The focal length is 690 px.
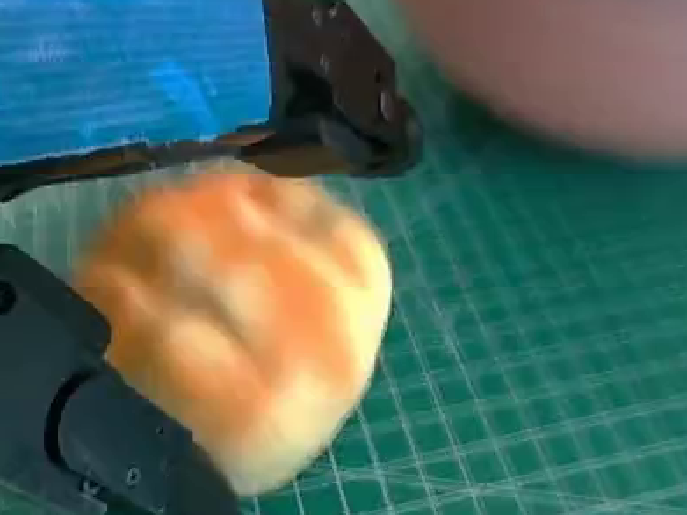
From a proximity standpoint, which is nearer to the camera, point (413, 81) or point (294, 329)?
point (294, 329)

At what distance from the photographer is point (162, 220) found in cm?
14.1

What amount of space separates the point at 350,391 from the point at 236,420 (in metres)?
0.025

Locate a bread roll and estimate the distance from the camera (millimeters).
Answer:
(241, 326), 132 millimeters

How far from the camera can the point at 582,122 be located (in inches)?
7.13

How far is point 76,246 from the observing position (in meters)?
0.187

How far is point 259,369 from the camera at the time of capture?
0.131 metres

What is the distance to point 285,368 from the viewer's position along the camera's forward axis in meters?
0.132

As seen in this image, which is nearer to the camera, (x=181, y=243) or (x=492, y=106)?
(x=181, y=243)

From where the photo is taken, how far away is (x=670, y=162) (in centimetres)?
20.5

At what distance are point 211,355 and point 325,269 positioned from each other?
0.098 feet

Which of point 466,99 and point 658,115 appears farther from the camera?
point 466,99

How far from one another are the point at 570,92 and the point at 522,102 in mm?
17

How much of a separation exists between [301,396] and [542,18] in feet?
0.320

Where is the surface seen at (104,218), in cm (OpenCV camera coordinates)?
(-6.9, -1.1, 19.3)

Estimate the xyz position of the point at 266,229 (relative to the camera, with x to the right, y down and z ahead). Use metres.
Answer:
(-0.016, -0.006, 0.144)

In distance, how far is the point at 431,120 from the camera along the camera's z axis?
23.1 centimetres

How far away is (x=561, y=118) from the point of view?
0.603 ft
